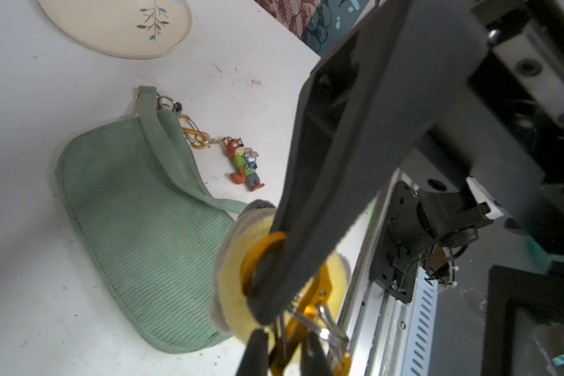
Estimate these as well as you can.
Q: I need to know whether the strap is less than 18 cm from the hand's fingertips. (yes/no)
A: no
Q: To get my fingers lined up with the fox-and-rabbit keychain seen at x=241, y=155, which way and how far do I move sideways?
A: left: 6.2 cm
Q: tcp to the fox-and-rabbit keychain along the approach axis, how far
A: around 32.8 cm
